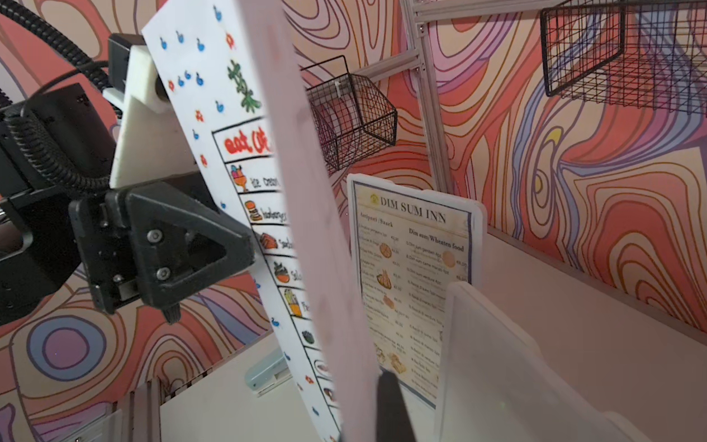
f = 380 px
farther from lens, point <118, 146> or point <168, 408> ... point <168, 408>
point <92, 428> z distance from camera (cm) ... 72.8
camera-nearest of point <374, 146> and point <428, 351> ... point <428, 351>
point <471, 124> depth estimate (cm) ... 80.1
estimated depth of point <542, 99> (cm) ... 62.4
